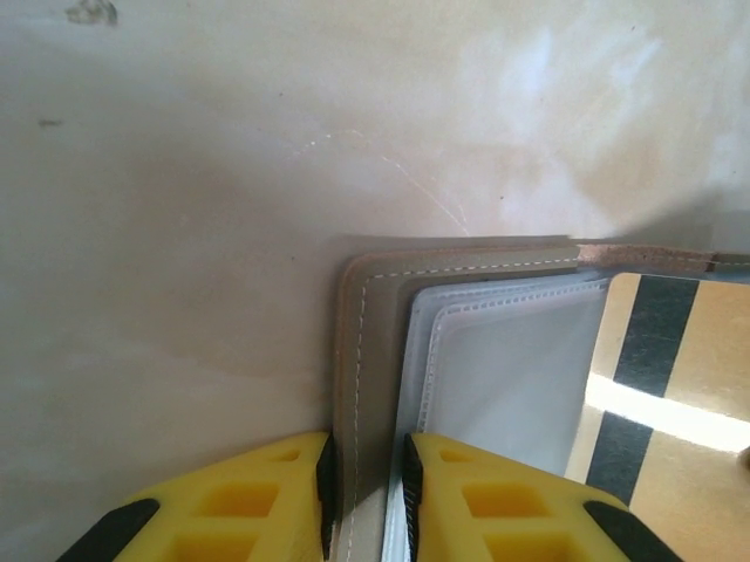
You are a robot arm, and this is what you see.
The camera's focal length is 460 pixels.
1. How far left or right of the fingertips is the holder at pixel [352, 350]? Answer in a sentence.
In the left-right direction, the holder at pixel [352, 350] is displaced from the claw by 3 mm left.
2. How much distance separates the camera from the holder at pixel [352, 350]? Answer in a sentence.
In this image, the depth of the holder at pixel [352, 350] is roughly 82 mm.
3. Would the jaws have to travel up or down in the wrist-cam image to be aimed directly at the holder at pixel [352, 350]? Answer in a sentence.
The gripper, to aim squarely at the holder at pixel [352, 350], must move in the image up.
